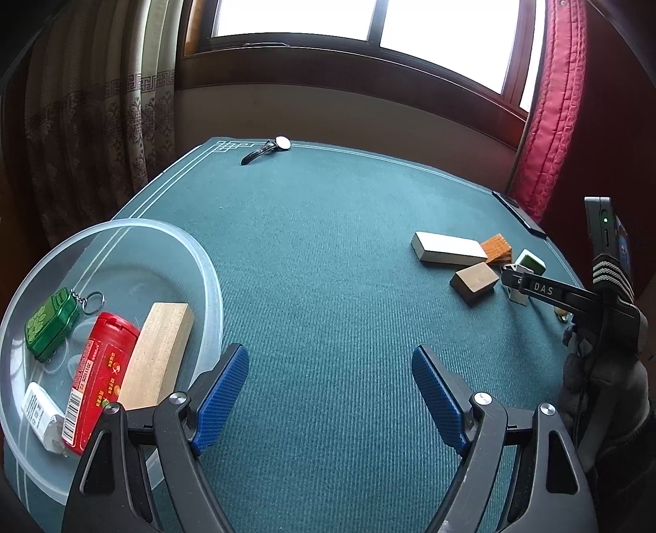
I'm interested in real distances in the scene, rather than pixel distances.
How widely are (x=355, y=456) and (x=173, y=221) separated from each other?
27.0 centimetres

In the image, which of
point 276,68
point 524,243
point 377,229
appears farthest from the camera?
point 276,68

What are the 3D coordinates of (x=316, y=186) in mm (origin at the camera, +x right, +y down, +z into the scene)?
(-16, -122, 322)

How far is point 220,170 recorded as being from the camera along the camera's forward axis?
330 millimetres

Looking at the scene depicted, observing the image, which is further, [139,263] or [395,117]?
[395,117]

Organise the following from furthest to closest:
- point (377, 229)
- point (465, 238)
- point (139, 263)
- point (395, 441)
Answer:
1. point (465, 238)
2. point (377, 229)
3. point (139, 263)
4. point (395, 441)

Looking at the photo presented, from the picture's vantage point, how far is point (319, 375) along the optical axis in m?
0.147

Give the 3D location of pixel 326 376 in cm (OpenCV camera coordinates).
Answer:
(-0.1, 6.1, 14.7)

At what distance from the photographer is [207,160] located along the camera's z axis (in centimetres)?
36.0

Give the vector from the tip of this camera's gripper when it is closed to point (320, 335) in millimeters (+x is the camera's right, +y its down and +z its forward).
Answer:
(-5, 5, 37)

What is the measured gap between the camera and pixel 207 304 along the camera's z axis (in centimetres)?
12.9

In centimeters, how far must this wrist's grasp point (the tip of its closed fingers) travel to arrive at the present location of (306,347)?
3.4

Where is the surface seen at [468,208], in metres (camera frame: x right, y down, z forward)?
(0.244, -0.120, 0.378)

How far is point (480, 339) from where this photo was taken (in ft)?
0.601

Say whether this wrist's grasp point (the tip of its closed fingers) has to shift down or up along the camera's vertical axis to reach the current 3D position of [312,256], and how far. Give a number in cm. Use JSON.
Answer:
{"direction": "up", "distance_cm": 5.4}

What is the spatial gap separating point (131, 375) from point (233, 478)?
0.261ft

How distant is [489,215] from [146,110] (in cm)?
87.8

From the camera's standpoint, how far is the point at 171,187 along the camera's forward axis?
0.937ft

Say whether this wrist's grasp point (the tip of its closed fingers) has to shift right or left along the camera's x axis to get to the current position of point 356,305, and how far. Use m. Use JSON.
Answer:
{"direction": "right", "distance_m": 0.022}

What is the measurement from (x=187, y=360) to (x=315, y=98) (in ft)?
2.205

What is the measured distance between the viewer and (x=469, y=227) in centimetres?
32.5

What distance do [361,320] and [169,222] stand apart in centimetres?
22.0

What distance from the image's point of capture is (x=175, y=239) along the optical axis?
0.543ft

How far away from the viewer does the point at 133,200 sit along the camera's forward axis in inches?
10.03

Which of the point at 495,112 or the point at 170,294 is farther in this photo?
the point at 495,112

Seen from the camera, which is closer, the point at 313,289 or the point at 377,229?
the point at 313,289

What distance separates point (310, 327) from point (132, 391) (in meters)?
0.124
